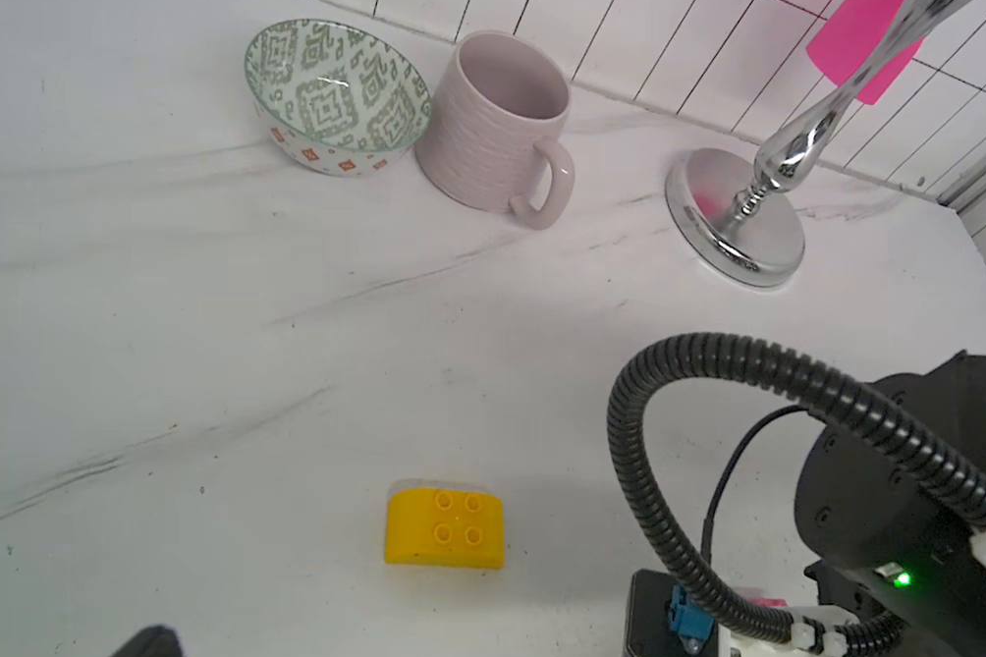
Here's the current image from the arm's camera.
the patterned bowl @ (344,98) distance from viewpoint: 45.9 cm
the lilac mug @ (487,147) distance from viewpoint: 45.2 cm
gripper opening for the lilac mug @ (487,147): 9.3 cm
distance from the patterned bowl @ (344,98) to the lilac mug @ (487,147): 10.6 cm
